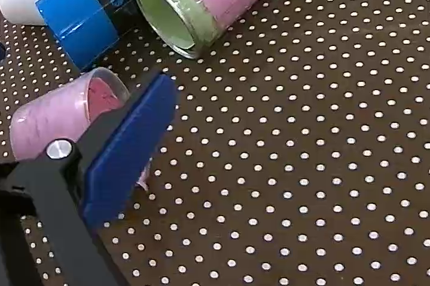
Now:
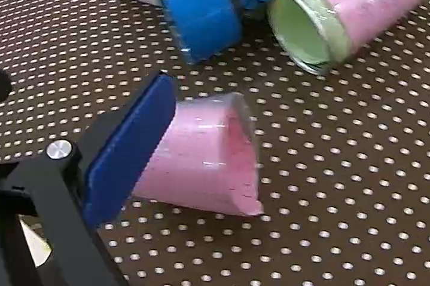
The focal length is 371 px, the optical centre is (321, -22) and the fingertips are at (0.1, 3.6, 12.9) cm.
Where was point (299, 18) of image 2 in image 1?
[161, 4]
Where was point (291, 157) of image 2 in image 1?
[178, 144]
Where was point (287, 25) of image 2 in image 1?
[156, 14]
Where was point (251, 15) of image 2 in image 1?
[125, 12]
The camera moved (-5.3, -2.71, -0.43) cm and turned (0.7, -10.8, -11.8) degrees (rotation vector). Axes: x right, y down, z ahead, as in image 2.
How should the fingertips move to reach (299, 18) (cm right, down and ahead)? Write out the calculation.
In image 1: (161, 4)
Lens distortion: too large to triangulate
Depth ≈ 28.5 cm
Right of the camera = (x − centre x) × depth ÷ focal length = (299 − 321) × 28.5 ÷ 371 = -1.7 cm
Down from the camera = (y − centre y) × depth ÷ focal length = (18 − (-22)) × 28.5 ÷ 371 = 3.1 cm
From the fingertips = (right, down, depth) − fingertips = (-1.7, 3.1, 28.5) − (0.1, 3.6, 12.9) = (-1.8, -0.5, 15.6) cm
Would closing now pinch that exact spot? no
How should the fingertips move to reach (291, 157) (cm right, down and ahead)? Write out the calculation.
In image 1: (178, 144)
Lens distortion: too large to triangulate
Depth ≈ 23.3 cm
Right of the camera ≈ -2.1 cm
Down from the camera ≈ 12.3 cm
From the fingertips = (right, down, depth) − fingertips = (-2.1, 12.3, 23.3) − (0.1, 3.6, 12.9) = (-2.2, 8.7, 10.4) cm
Would closing now pinch that exact spot? no
